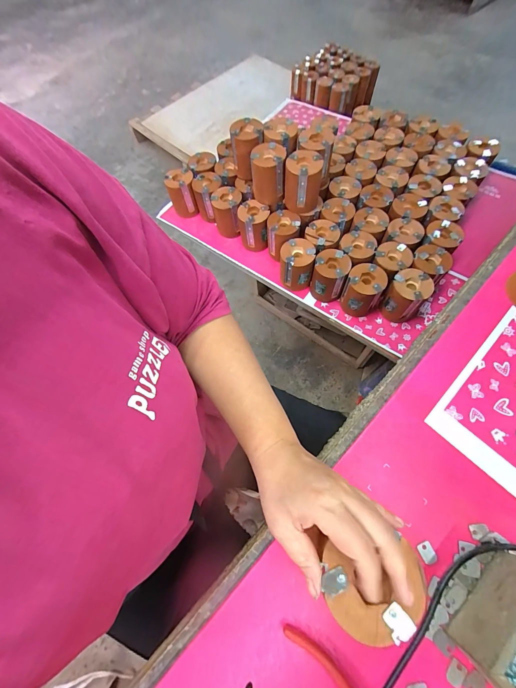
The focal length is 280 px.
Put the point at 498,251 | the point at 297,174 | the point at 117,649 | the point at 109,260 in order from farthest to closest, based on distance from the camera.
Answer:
the point at 117,649 > the point at 297,174 > the point at 498,251 > the point at 109,260

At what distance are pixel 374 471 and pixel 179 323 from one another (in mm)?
280

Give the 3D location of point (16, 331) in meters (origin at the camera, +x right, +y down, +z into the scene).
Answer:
(-0.116, -0.006, 0.136)

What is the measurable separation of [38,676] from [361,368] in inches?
41.38

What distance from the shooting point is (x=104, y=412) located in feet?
0.567

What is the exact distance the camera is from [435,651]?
0.273m

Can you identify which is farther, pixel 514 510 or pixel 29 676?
pixel 514 510

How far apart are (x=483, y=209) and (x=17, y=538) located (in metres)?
1.091

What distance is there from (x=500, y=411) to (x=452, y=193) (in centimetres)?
61.3

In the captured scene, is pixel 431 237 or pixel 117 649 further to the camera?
pixel 117 649

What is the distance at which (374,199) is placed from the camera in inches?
27.91

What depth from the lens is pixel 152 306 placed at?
0.736 ft

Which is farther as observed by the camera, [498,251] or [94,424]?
[498,251]

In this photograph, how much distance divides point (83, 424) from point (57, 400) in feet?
0.070

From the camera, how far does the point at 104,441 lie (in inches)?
6.90

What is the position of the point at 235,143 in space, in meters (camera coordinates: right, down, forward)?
(-0.054, -0.474, 0.671)

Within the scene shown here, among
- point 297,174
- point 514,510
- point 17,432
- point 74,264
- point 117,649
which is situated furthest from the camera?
point 117,649

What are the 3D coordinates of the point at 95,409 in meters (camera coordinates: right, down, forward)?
(-0.097, 0.039, 0.169)

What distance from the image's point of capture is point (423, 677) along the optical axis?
0.267m

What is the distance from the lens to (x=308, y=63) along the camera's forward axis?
4.965 ft

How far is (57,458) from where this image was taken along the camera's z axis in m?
0.156

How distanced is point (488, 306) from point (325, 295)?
12.95 inches

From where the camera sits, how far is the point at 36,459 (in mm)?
148
